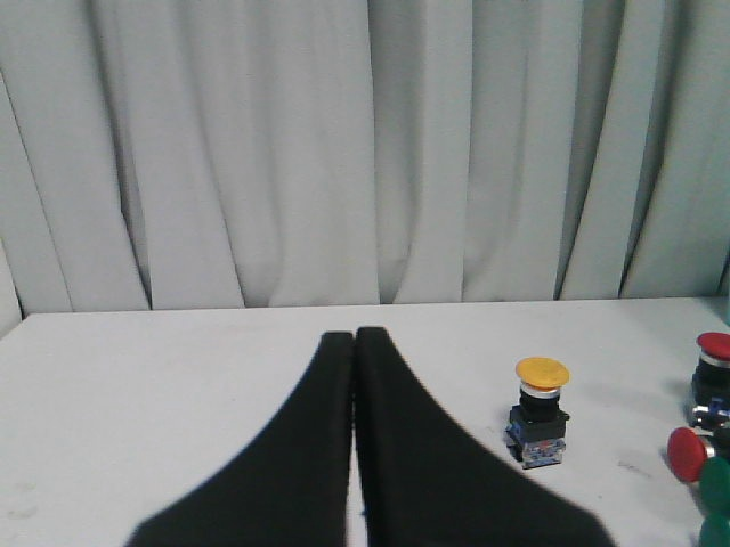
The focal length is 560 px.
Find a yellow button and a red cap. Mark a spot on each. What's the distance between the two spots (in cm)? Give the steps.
Yellow button: pixel (543, 373), depth ~ 41.9 cm
Red cap: pixel (686, 447), depth ~ 41.2 cm
Offset in the image plane ~ 11.4 cm
Depth offset = 41.9 - 41.2 = 0.7 cm
Total distance = sqrt(offset in the image plane**2 + depth offset**2) = sqrt(11.4**2 + 0.7**2) = 11.4 cm
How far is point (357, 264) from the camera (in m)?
0.669
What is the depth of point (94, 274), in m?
0.655
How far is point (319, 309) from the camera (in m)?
0.690
